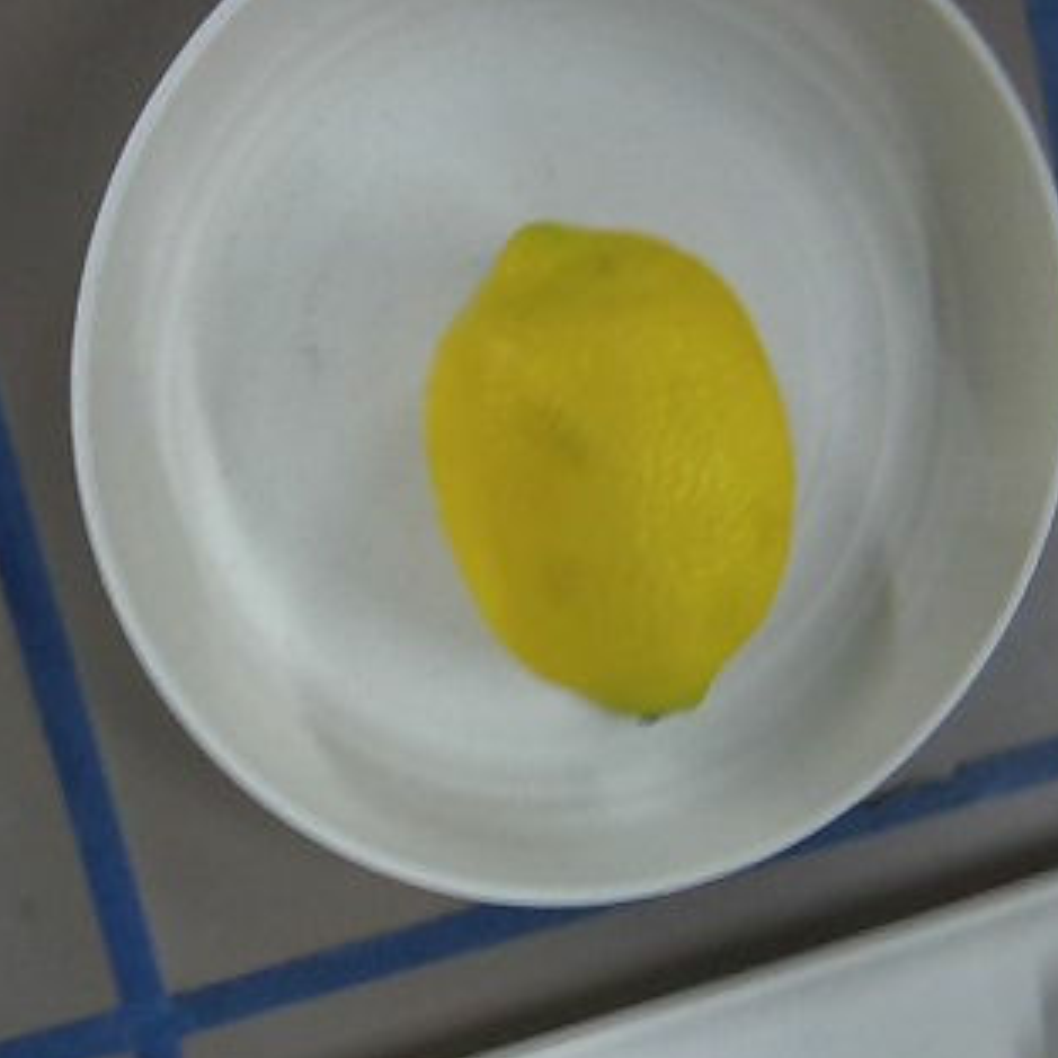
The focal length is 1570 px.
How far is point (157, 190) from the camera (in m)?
0.290
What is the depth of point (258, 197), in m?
0.305
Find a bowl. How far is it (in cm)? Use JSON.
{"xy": [684, 49], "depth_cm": 30.9}
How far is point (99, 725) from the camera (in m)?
0.326
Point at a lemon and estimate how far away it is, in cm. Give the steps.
Position in the image: (610, 454)
Opposite edges: (610, 231), (610, 708)
Apparent size = 708 - 231 = 477 px
Real size: about 8.4 cm
Depth = focal length * real size / apparent size = 1570 * 8.4 / 477 = 27.6 cm
